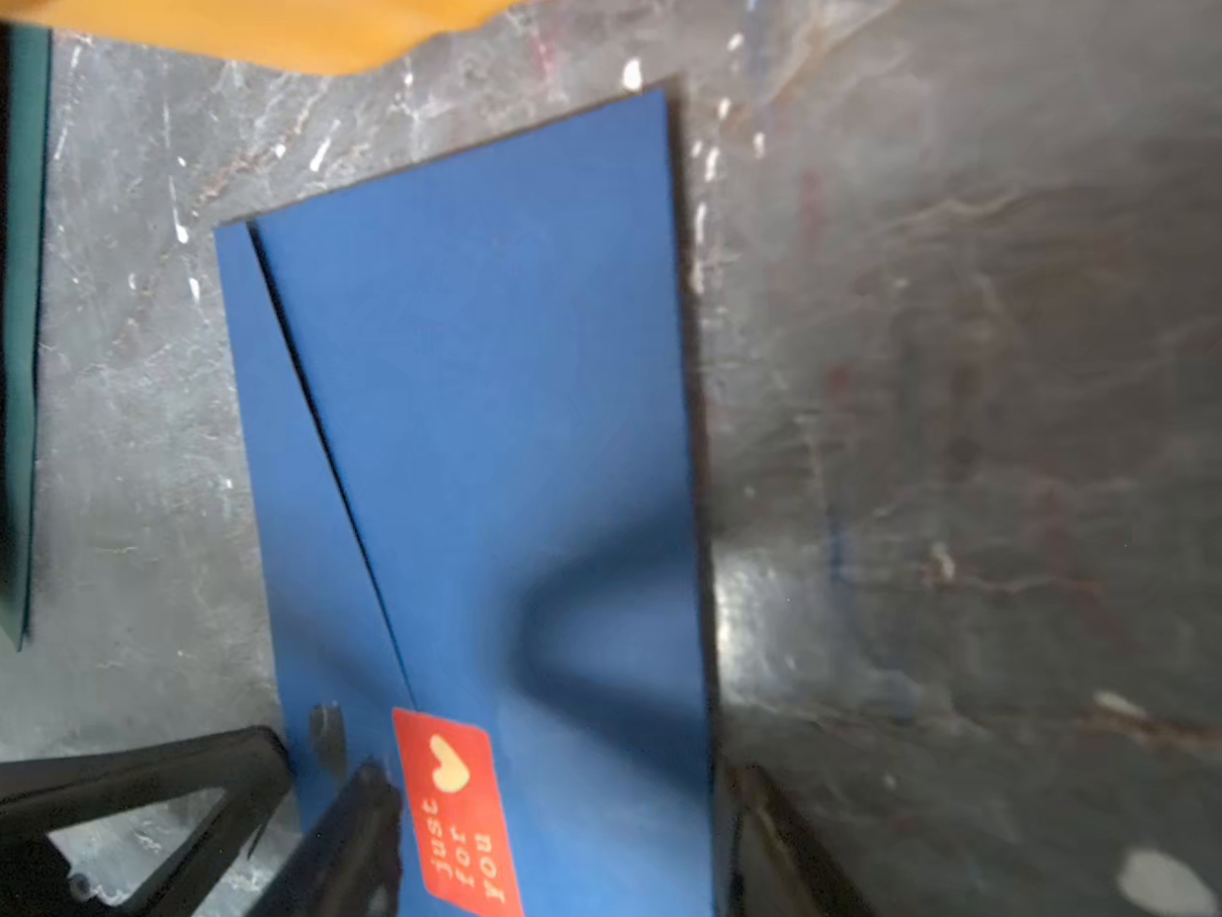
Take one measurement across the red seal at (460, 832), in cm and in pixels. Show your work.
True span ≈ 3.8 cm
Opposite edges: (439, 718), (477, 915)
Apparent span = √((477 − 439)² + (915 − 718)²) = 201 px
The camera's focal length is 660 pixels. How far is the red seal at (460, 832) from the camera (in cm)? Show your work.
Depth = focal length × true span ÷ apparent span = 660 × 3.8 ÷ 201 = 12.5 cm
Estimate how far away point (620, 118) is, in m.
0.09
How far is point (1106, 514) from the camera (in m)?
0.07
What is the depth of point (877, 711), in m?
0.08
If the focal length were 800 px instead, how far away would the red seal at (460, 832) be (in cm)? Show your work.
Depth = focal length × true span ÷ apparent span = 800 × 3.8 ÷ 201 = 15.1 cm
